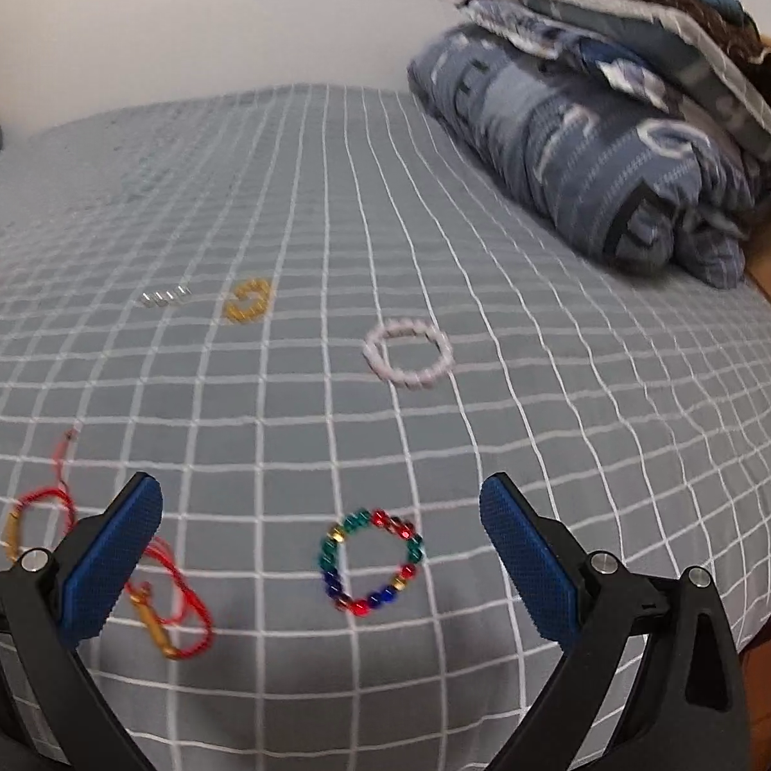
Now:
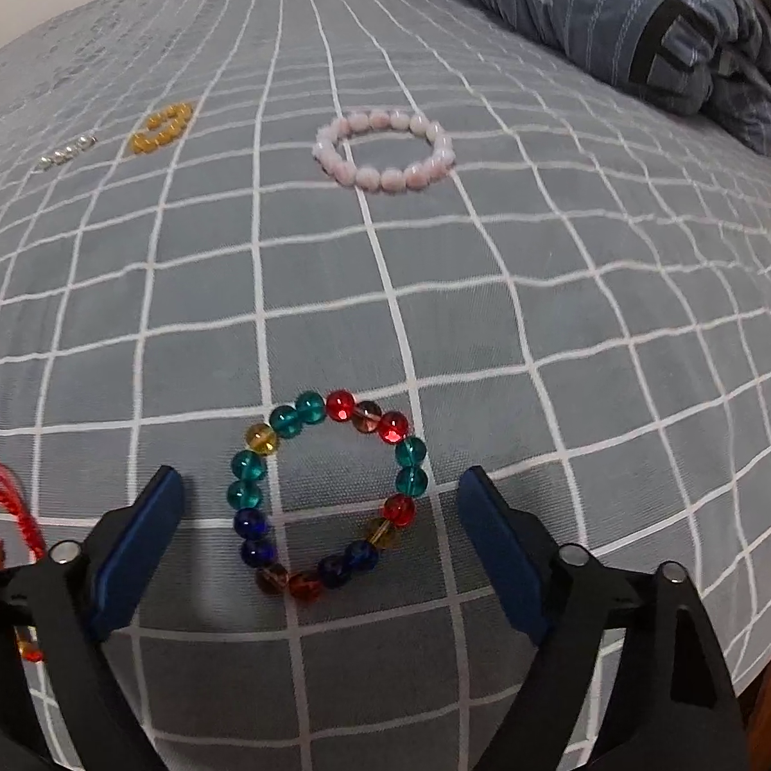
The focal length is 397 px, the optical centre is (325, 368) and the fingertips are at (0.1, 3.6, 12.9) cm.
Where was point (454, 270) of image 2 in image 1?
[445, 442]
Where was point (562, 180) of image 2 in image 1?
[524, 374]
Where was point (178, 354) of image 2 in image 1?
[284, 481]
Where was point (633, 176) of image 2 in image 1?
[580, 360]
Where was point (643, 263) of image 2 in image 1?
[570, 431]
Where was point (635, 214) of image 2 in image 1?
[573, 393]
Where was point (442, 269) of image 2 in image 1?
[438, 442]
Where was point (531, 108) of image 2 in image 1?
[513, 308]
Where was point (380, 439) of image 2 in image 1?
[399, 536]
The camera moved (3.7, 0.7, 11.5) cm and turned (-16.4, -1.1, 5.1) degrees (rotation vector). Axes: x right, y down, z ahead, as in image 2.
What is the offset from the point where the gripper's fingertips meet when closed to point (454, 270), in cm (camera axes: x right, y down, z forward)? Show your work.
Same point in image 1: (445, 442)
Lens distortion: too large to triangulate
Depth: about 15.0 cm
Right of the camera: about 5.2 cm
Down from the camera: about -3.9 cm
From the fingertips = (right, down, depth) - fingertips = (5.2, -3.9, 15.0) - (0.1, 3.6, 12.9) = (5.1, -7.5, 2.1) cm
Is that point where the fingertips would close? no
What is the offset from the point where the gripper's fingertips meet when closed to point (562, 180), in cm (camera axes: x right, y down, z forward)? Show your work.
Same point in image 1: (524, 374)
Lens distortion: too large to triangulate
Depth: about 16.9 cm
Right of the camera: about 12.9 cm
Down from the camera: about -10.2 cm
From the fingertips = (right, down, depth) - fingertips = (12.9, -10.2, 16.9) - (0.1, 3.6, 12.9) = (12.8, -13.8, 4.0) cm
Is that point where the fingertips would close? no
